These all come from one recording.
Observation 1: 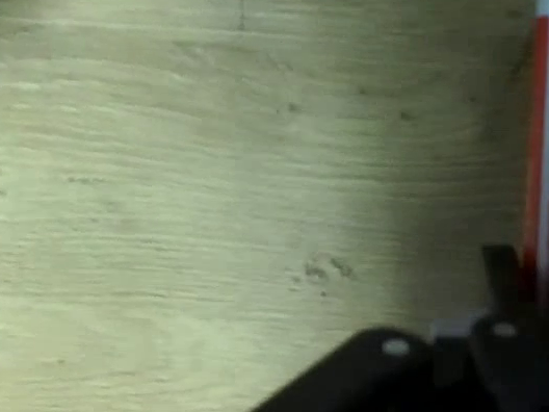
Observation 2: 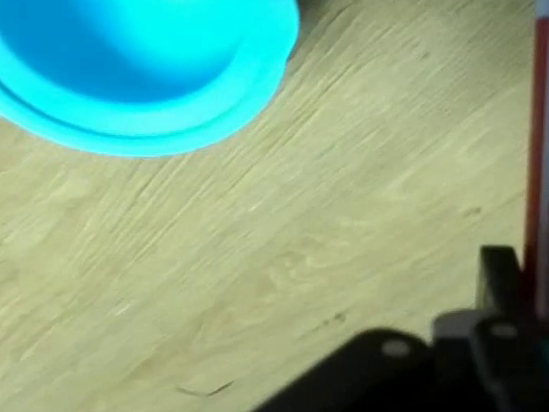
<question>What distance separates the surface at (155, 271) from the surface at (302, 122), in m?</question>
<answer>About 0.123 m apart.</answer>
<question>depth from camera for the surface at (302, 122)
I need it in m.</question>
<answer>That's 0.349 m.</answer>
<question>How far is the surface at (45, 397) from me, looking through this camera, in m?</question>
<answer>It's roughly 0.497 m from the lens.</answer>
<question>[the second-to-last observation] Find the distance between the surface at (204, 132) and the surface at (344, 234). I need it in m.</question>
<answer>It's about 0.054 m.</answer>
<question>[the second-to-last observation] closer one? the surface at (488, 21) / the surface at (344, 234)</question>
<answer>The surface at (488, 21) is the nearer one.</answer>
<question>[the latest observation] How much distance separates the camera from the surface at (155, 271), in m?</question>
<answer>0.416 m or so.</answer>
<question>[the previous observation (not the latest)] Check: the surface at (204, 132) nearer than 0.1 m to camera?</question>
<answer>No</answer>
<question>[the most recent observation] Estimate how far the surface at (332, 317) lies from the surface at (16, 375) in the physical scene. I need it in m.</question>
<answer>Somewhere around 0.190 m.</answer>
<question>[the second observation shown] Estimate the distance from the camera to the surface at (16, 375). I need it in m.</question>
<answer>I'd estimate 0.481 m.</answer>
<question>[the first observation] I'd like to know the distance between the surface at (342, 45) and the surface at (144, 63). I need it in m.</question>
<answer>I'd say 0.058 m.</answer>
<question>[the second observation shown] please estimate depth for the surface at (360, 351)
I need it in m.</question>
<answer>Looks like 0.117 m.</answer>
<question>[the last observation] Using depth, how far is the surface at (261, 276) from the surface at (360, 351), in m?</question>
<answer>0.309 m</answer>
